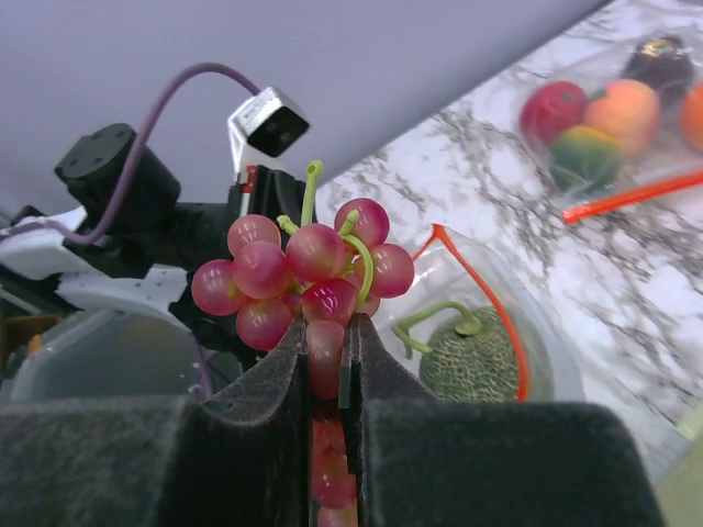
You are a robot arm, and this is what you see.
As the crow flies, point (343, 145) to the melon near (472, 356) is 0.509 meters.
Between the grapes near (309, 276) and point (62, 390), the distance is 0.781 meters.
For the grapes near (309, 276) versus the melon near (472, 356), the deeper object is the melon.
